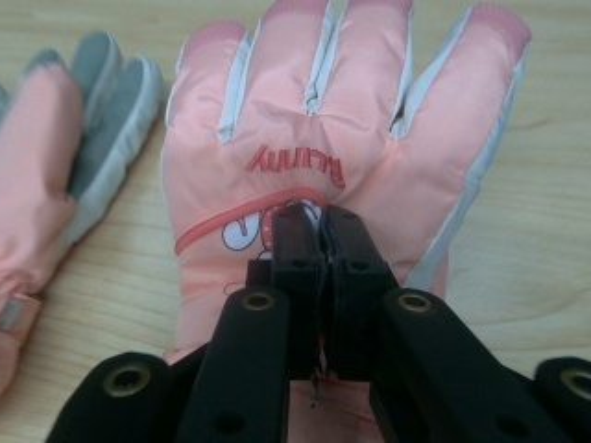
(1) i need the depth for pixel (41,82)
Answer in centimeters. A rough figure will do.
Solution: Approx. 18 centimeters.
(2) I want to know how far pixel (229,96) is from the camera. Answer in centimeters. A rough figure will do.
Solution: Approx. 15 centimeters.
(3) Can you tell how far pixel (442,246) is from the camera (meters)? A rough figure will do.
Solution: Approx. 0.13 meters.
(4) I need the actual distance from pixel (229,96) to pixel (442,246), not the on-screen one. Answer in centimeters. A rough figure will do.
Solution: Approx. 9 centimeters.
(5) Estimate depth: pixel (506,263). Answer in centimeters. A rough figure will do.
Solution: Approx. 19 centimeters.
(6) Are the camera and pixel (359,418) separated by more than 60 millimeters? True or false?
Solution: True.
